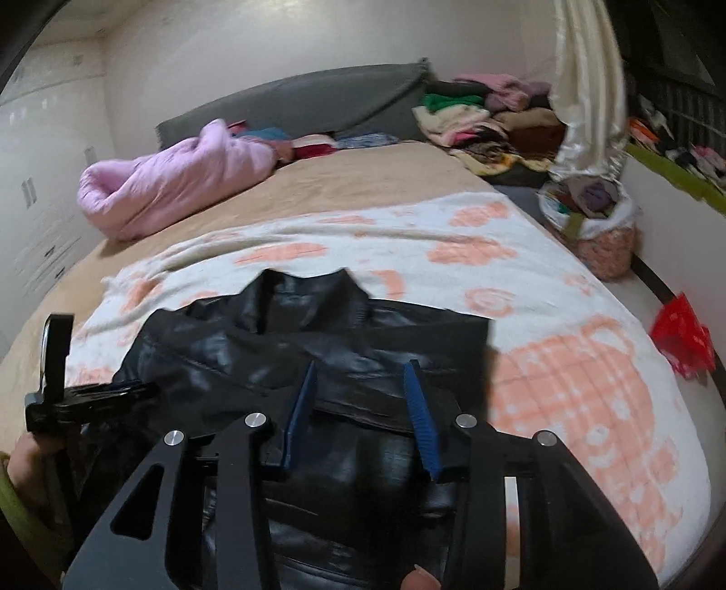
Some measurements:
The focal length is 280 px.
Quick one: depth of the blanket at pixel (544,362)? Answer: 23.7 cm
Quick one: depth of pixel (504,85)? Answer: 101.8 cm
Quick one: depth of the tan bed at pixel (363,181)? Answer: 85.3 cm
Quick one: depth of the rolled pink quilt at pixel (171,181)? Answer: 77.8 cm
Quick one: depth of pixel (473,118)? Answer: 116.3 cm
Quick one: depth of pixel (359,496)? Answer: 14.6 cm
